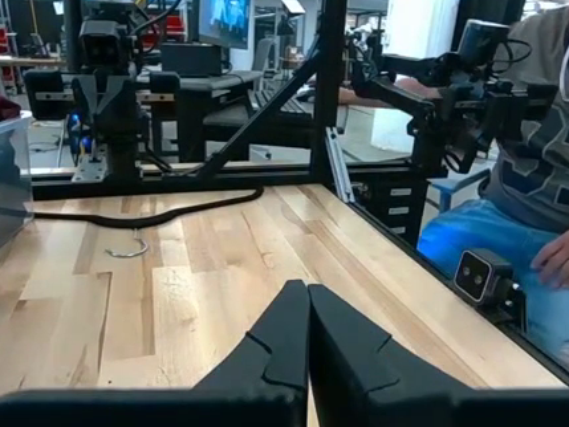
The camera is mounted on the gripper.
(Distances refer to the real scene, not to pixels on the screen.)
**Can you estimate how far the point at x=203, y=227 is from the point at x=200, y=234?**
1.0 in

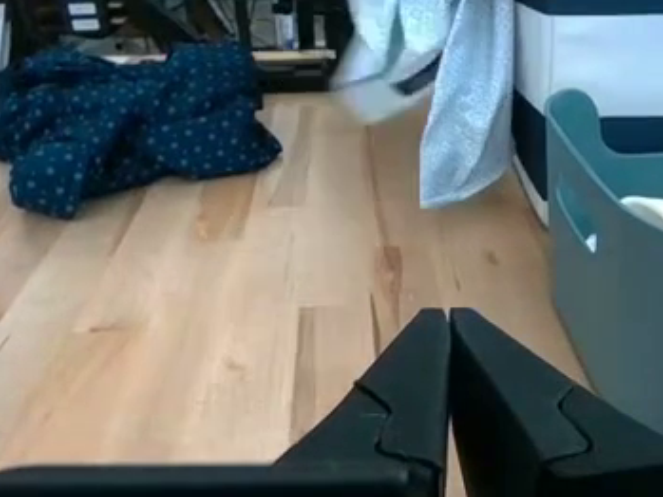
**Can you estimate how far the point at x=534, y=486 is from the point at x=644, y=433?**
0.5 in

